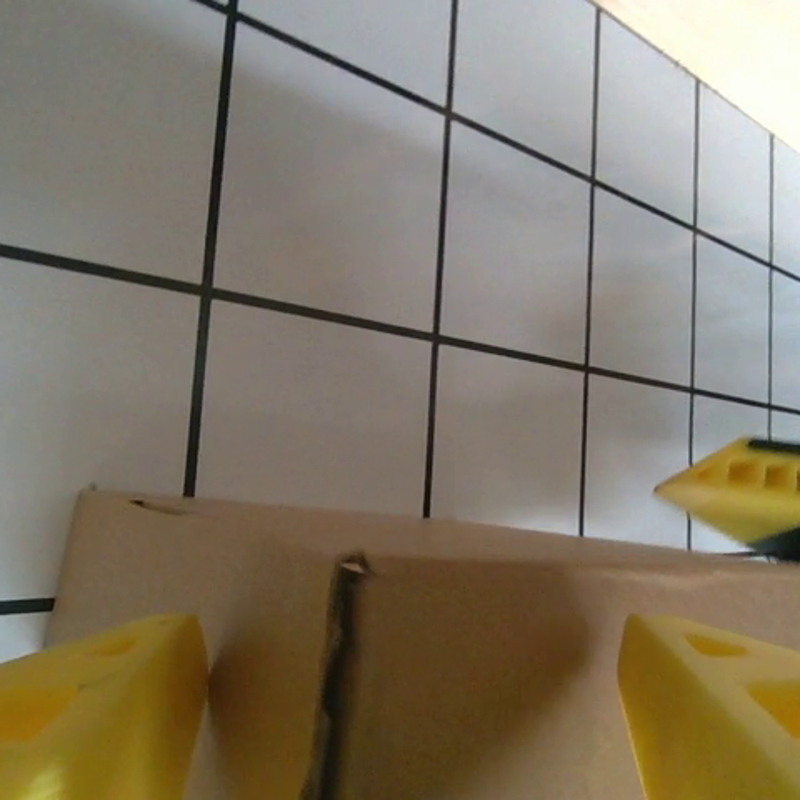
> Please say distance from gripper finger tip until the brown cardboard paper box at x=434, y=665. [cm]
Around 1.2 centimetres
